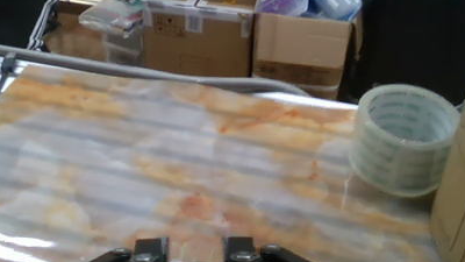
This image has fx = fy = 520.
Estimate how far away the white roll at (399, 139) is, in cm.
53.9
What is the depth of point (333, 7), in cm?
158.6
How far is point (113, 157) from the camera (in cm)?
54.2
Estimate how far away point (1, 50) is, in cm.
69.1
